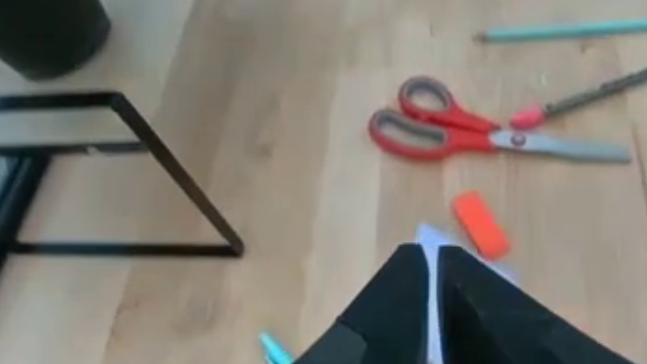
Query: Out of the spot at pixel [101, 118] and the spot at pixel [634, 99], which one is the farther away?
Result: The spot at pixel [634, 99]
Query: the depth at the spot at pixel [586, 213]?
Result: 40.2 centimeters
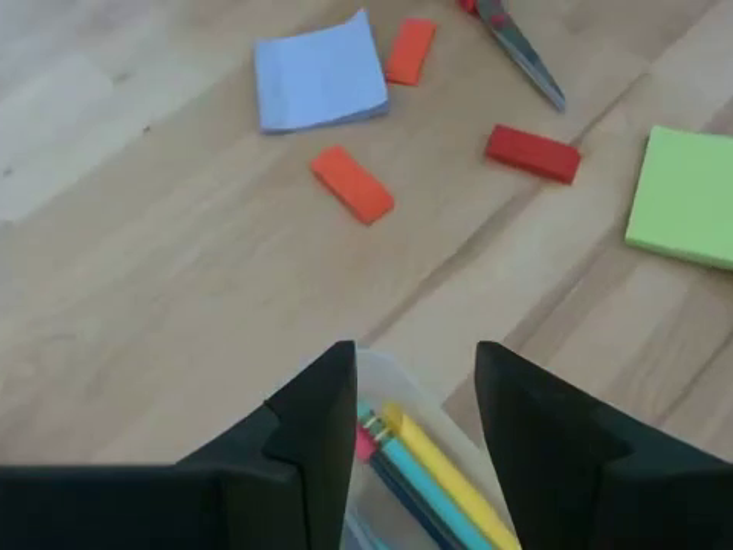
Query: Out of the spot at pixel [411, 344] and the spot at pixel [281, 52], which one is the farther away?
Result: The spot at pixel [281, 52]
Query: the depth at the spot at pixel [188, 191]?
Result: 27.8 centimeters
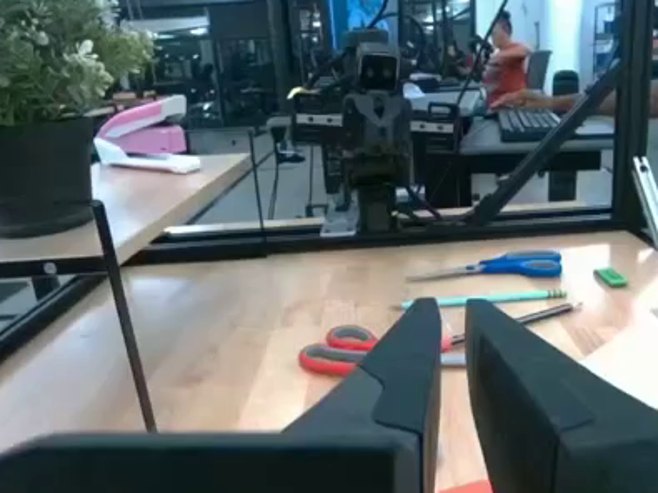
Query: Out of the spot at pixel [140, 115] and the spot at pixel [653, 393], which one is the farther away?
Result: The spot at pixel [140, 115]
Query: the depth at the spot at pixel [645, 127]?
Result: 68.4 centimeters
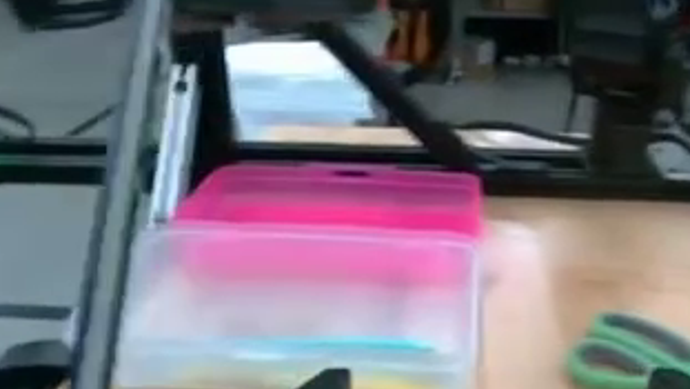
Query: Out of the spot at pixel [325, 194] and the spot at pixel [389, 256], which one is the farther away?
Result: The spot at pixel [325, 194]
Query: the depth at the spot at pixel [531, 323]?
Result: 43.2 centimeters
